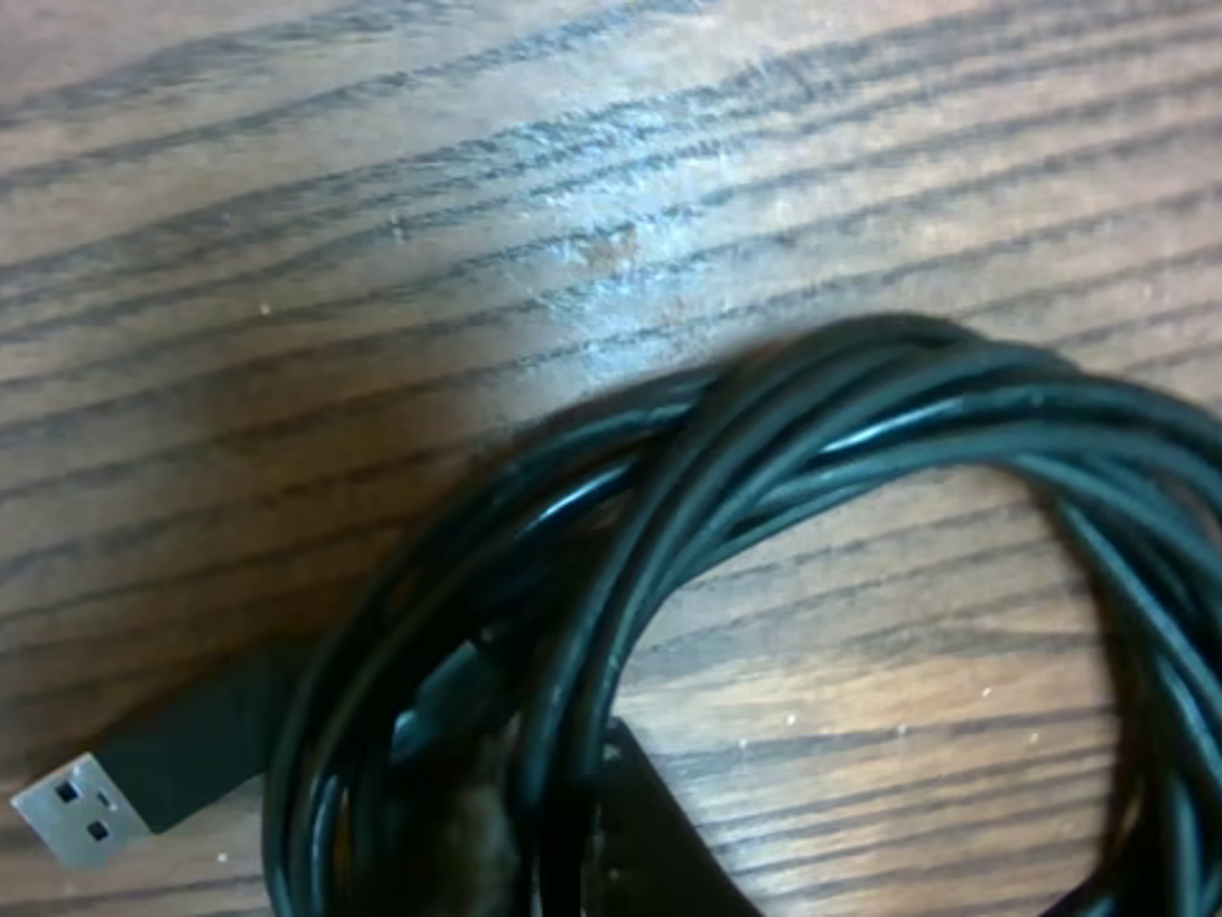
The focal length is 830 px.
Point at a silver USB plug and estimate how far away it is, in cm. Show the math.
Position in the image: (77, 811)
Edge pixels: (49, 775), (110, 854)
Size in pixels = sqrt((110 - 49)**2 + (854 - 775)**2) = 100 px
Physical size ~ 1.2 cm
Depth = focal length * physical size / size in pixels = 830 * 1.2 / 100 = 10.0 cm
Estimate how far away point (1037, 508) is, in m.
0.119
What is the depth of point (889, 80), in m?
0.108
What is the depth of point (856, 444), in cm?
10.2
